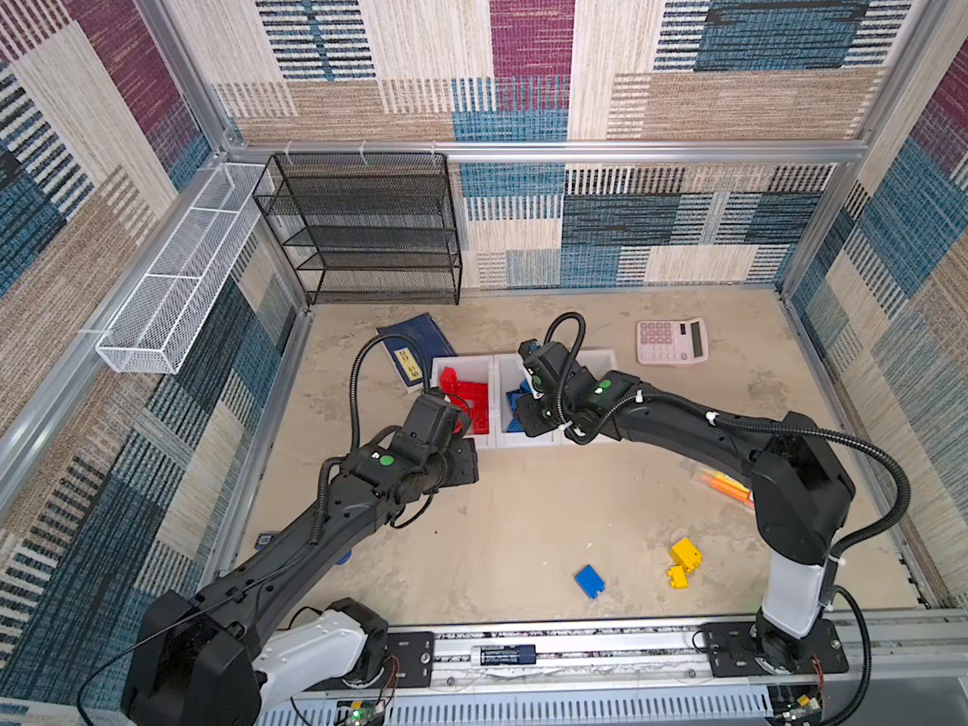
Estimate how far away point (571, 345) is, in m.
1.13
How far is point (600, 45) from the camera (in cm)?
82.7
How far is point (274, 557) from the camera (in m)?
0.46
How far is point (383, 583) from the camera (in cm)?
82.5
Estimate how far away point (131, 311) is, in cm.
68.7
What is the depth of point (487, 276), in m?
1.23
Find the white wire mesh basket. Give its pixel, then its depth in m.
(151, 333), 0.710 m
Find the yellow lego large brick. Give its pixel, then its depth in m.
(689, 557), 0.815 m
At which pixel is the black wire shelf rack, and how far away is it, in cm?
(357, 227), 111.4 cm
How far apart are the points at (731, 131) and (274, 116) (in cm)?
84.5
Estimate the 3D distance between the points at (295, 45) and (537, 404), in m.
0.70
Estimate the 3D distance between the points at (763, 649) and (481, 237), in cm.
90.9
